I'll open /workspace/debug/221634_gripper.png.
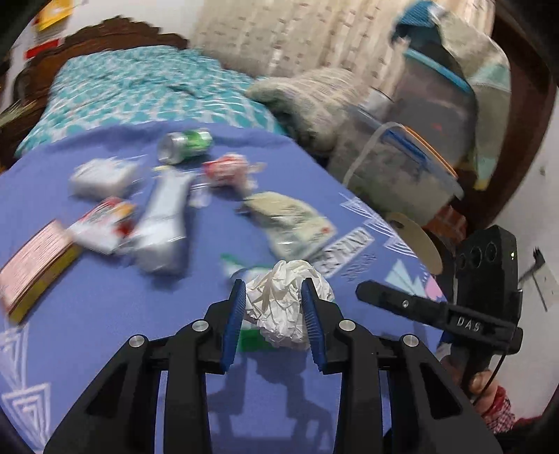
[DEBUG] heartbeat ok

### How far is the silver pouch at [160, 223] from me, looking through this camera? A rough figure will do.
The range from the camera to the silver pouch at [160, 223] is 17 centimetres.

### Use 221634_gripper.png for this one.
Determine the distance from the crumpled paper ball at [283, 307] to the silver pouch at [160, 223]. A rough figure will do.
The distance separating the crumpled paper ball at [283, 307] and the silver pouch at [160, 223] is roughly 13 centimetres.

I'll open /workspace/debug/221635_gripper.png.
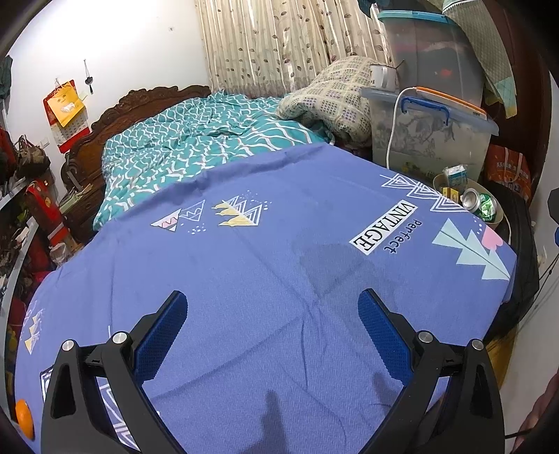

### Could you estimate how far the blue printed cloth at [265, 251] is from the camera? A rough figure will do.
Seen from the camera, the blue printed cloth at [265, 251] lies at a depth of 31 centimetres.

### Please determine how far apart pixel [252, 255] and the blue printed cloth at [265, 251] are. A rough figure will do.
The estimated distance from the blue printed cloth at [265, 251] to pixel [252, 255] is 2 centimetres.

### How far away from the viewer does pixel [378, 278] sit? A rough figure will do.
The distance from the camera to pixel [378, 278] comes out to 24 centimetres.

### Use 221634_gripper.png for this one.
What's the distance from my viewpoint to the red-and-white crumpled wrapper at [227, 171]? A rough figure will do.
The range from the camera to the red-and-white crumpled wrapper at [227, 171] is 28 centimetres.

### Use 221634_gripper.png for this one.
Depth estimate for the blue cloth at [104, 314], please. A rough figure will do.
Measured from the camera, the blue cloth at [104, 314] is 14 centimetres away.

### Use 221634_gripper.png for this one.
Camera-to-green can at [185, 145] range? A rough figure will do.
The range from the camera to the green can at [185, 145] is 32 centimetres.

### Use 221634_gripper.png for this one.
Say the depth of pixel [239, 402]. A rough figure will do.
The camera is separated from pixel [239, 402] by 13 centimetres.

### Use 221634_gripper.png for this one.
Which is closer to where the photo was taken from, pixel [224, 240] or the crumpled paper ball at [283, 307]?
Checking pixel [224, 240] against the crumpled paper ball at [283, 307], the one with less depth is the crumpled paper ball at [283, 307].

